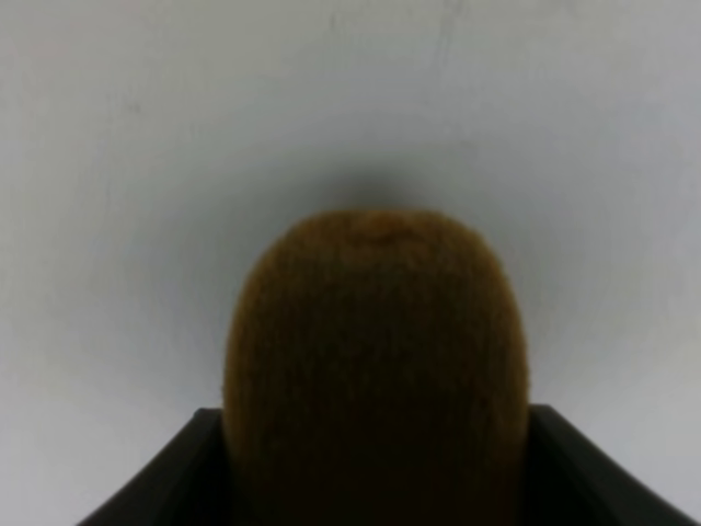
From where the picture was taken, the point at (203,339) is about 0.133 m away.
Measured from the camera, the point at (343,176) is 0.126 m away.
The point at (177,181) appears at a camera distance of 0.121 m.
